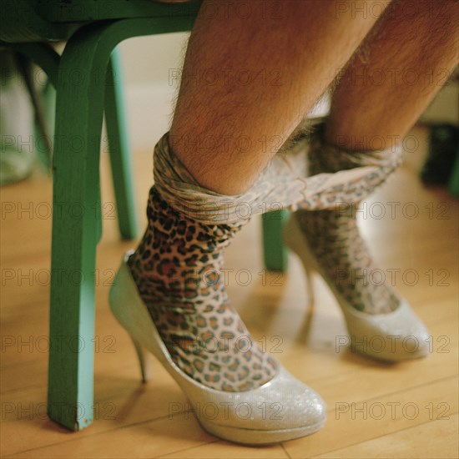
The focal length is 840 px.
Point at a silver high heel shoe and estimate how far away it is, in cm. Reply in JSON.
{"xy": [228, 409], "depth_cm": 85.7}
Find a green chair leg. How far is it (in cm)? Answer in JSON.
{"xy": [84, 221], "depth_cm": 84.4}
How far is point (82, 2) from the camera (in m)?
0.830
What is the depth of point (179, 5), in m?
0.874
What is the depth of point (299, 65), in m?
0.737
